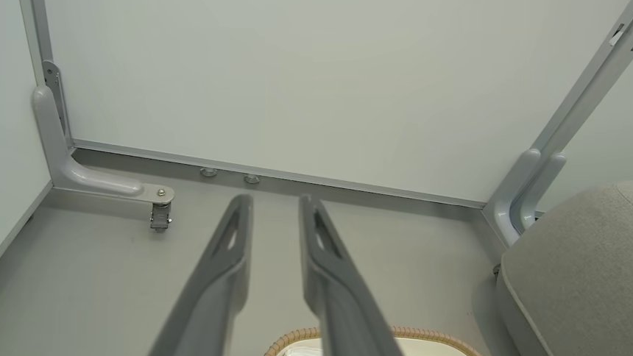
### Camera-to-surface at x=344, y=212 range in centimetres? Return JSON.
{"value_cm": 85}

### Tell me if the surface at x=546, y=7 is beyond 30 cm from the camera. Return JSON.
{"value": true}

### What distance is there between the surface at x=92, y=185 and the surface at x=291, y=265 in centimetres? Return JSON.
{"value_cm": 39}

### Is distance camera to the surface at x=512, y=111 smaller than 200 cm? Return JSON.
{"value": true}

